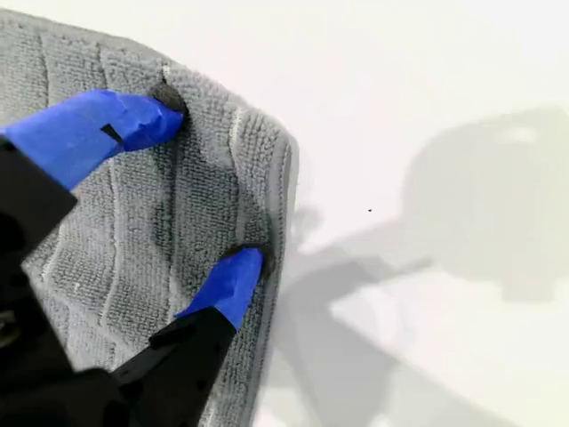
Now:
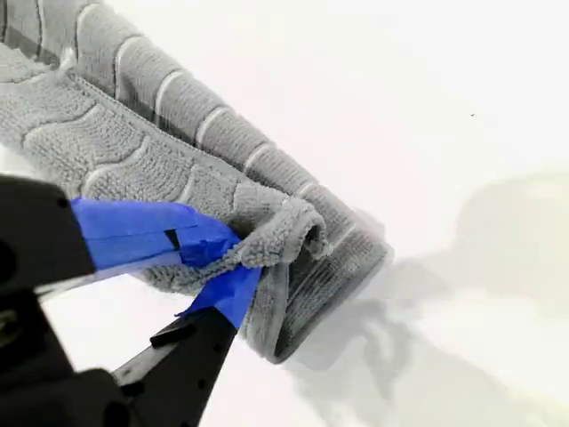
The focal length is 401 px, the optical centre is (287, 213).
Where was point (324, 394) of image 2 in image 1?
out of view
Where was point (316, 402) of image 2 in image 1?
out of view
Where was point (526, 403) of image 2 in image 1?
out of view
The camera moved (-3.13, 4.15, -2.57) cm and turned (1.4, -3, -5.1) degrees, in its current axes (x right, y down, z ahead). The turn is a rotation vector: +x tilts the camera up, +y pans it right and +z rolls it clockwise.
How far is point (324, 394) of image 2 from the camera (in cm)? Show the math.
Same point in image 1: out of view, so can't triangulate
Depth: about 21.9 cm
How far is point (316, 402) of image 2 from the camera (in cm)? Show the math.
Same point in image 1: out of view, so can't triangulate
Depth: about 22.2 cm
